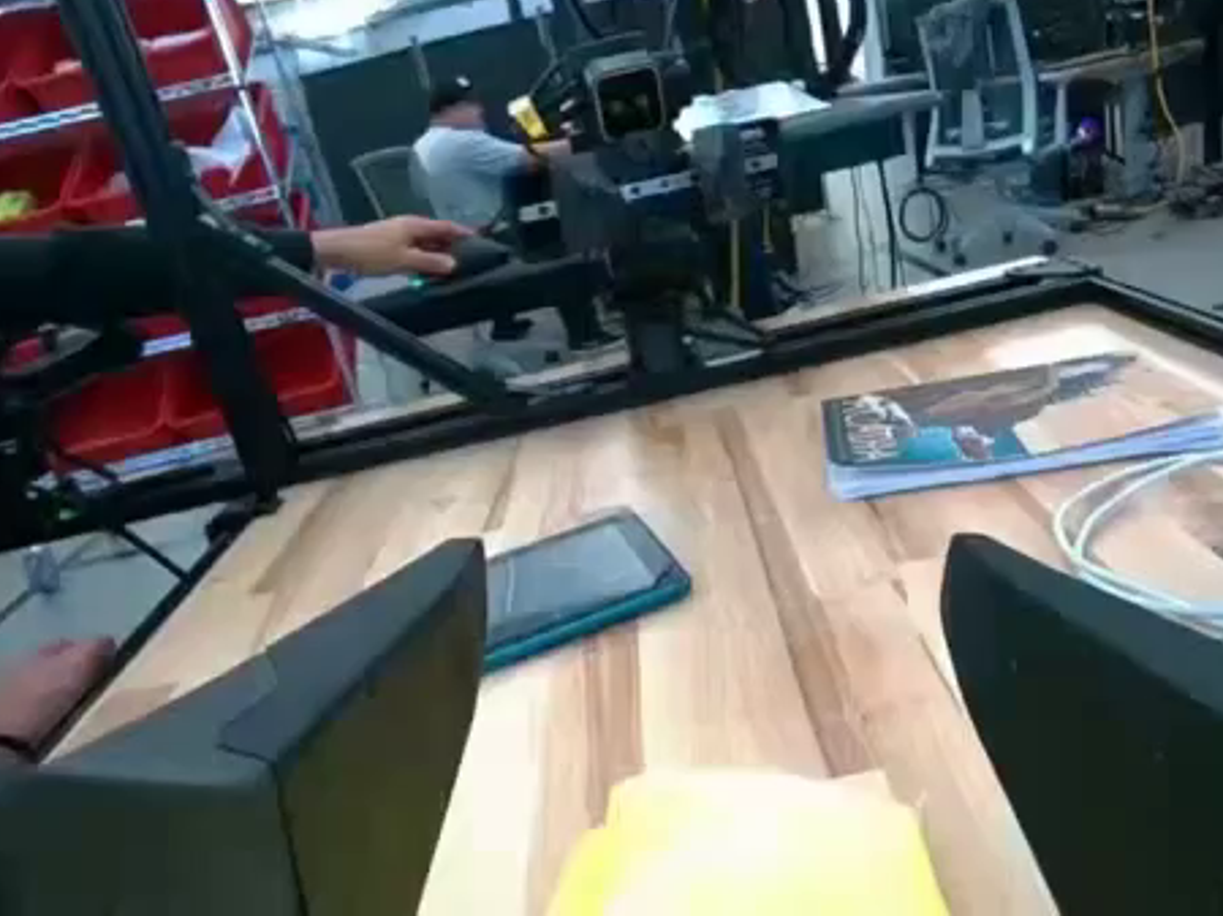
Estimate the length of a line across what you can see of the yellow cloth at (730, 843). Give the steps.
Real size ≈ 11.6 cm
Opposite edges: (577, 843), (922, 843)
Size in pixels = 922 − 577 = 345 px
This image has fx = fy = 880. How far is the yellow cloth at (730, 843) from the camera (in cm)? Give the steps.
Distance = focal length × real size ÷ size in pixels = 880 × 11.6 ÷ 345 = 29.6 cm
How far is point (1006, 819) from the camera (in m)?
0.28
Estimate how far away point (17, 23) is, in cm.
259.8
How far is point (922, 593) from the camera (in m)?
0.40
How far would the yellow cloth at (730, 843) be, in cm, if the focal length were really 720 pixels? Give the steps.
Distance = focal length × real size ÷ size in pixels = 720 × 11.6 ÷ 345 = 24.2 cm
